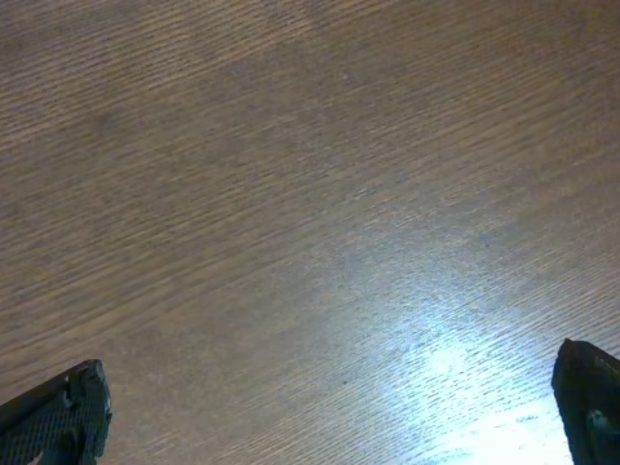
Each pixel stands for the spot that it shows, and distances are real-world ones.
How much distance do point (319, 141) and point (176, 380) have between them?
14.8 cm

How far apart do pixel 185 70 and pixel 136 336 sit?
0.137 metres

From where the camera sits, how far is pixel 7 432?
63mm

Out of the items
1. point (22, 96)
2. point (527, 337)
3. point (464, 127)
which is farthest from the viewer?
point (527, 337)

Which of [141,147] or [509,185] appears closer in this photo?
[141,147]

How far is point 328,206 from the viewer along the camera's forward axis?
0.751 ft

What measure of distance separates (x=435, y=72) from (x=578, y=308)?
0.178 m

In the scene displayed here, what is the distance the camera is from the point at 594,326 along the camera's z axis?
10.91 inches

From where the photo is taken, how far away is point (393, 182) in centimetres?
23.5

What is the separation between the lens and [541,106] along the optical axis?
9.83 inches

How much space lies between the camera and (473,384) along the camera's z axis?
262mm

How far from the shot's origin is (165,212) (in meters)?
0.211

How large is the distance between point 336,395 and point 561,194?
185 mm

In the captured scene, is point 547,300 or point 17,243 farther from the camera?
point 547,300

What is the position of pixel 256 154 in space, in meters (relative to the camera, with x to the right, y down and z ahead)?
(-0.028, -0.041, 0.218)

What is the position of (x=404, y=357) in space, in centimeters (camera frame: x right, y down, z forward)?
(5.7, 7.4, 24.9)

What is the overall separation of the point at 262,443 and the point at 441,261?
0.480 ft

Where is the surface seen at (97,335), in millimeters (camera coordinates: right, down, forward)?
(-107, 52, 211)

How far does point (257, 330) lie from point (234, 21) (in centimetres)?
16.0

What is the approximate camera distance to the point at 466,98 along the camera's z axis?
0.239 metres

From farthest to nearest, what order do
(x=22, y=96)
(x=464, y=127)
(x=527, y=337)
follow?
(x=527, y=337)
(x=464, y=127)
(x=22, y=96)

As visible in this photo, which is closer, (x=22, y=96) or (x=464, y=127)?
(x=22, y=96)

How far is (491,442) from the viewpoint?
27.0cm
